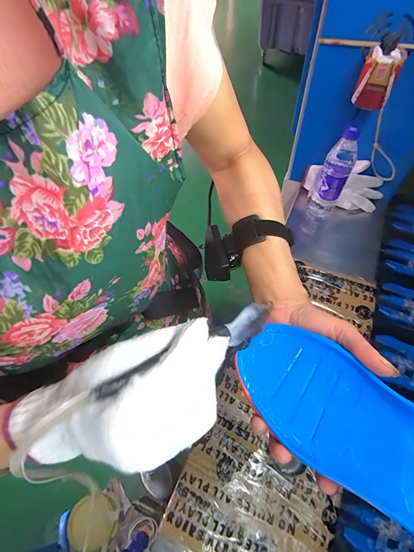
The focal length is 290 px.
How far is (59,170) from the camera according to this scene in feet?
0.47

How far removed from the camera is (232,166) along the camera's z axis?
35.9cm

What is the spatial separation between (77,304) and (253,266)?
0.19 meters

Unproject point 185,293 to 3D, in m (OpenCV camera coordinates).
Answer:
(-0.033, 0.026, 0.439)

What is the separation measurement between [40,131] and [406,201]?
954 millimetres

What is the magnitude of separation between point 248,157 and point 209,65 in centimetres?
13.9

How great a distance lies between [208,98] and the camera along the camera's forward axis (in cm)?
23.8

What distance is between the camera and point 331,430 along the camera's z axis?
0.737 ft

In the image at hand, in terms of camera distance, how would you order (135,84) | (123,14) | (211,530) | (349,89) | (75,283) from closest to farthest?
(123,14) → (135,84) → (75,283) → (211,530) → (349,89)

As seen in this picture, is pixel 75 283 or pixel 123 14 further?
pixel 75 283

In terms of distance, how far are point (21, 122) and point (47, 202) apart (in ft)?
0.13

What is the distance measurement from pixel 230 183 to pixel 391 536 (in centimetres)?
58.1

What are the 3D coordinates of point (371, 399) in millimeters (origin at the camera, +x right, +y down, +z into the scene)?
(123, 92, 218)

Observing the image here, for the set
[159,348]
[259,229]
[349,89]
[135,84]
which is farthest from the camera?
[349,89]

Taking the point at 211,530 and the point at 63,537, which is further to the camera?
the point at 63,537

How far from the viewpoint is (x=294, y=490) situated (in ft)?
1.51

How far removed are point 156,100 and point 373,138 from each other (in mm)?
671

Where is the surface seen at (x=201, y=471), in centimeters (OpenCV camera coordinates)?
(-0.9, 32.0, 48.0)

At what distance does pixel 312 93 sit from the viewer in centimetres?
69.0

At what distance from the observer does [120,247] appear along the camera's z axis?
0.20 metres

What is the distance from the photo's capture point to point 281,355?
0.27m

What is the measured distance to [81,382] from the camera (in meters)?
0.20

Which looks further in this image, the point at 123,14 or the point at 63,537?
the point at 63,537
